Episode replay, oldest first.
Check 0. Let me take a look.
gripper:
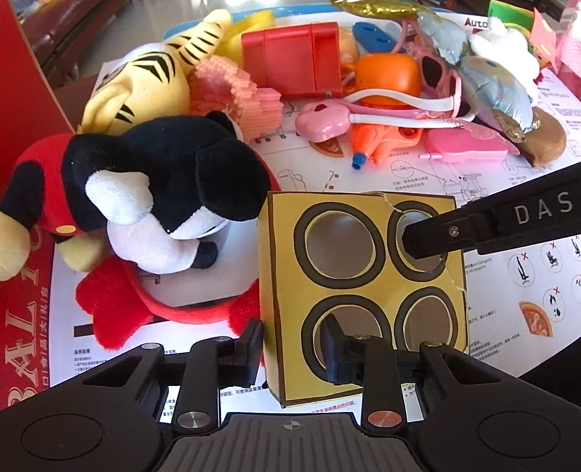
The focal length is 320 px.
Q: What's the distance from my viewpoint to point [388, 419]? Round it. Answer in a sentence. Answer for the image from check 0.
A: The distance between the lens and point [388, 419] is 6 centimetres.
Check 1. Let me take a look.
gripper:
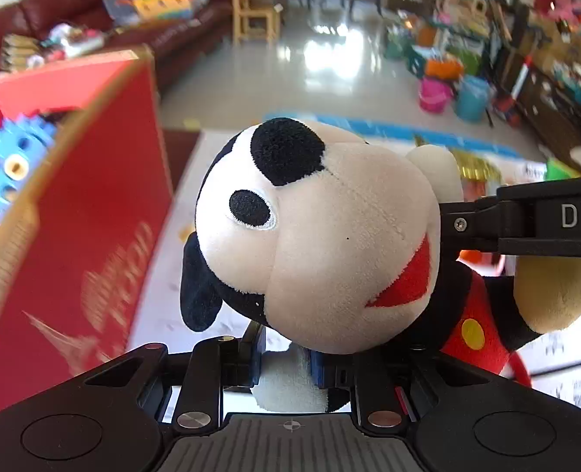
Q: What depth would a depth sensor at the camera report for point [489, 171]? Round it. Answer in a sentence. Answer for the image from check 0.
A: Measured from the camera, point [489, 171] is 28 centimetres away.
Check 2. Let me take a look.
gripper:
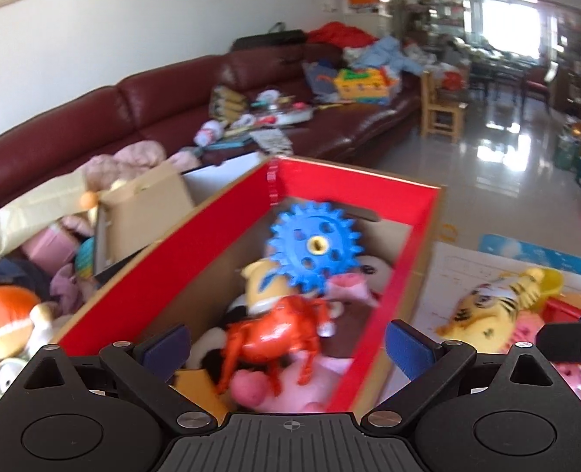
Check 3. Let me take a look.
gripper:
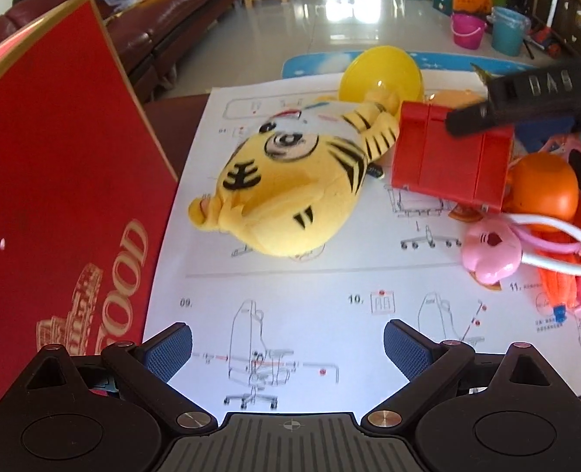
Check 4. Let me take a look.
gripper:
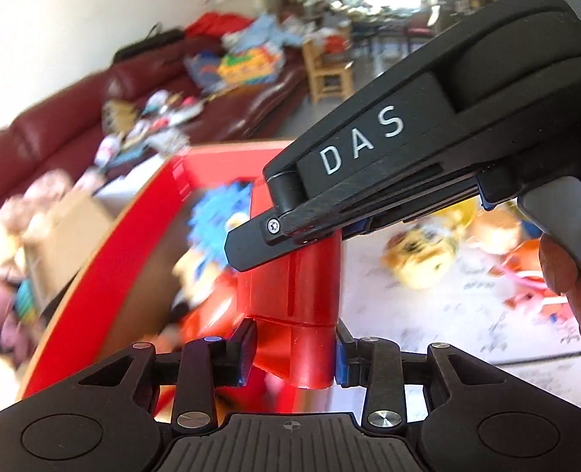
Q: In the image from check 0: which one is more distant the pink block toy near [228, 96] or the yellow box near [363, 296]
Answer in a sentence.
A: Seen from the camera, of the pink block toy near [228, 96] and the yellow box near [363, 296] the further one is the pink block toy.
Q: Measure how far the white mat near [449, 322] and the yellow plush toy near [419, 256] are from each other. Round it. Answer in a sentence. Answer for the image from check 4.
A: The actual distance between the white mat near [449, 322] and the yellow plush toy near [419, 256] is close to 11 centimetres.
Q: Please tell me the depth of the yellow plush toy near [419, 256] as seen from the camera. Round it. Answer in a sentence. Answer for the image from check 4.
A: The camera is separated from the yellow plush toy near [419, 256] by 41 centimetres.
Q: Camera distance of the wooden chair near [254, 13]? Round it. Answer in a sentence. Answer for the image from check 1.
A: The z-distance from the camera to the wooden chair near [254, 13] is 215 centimetres.
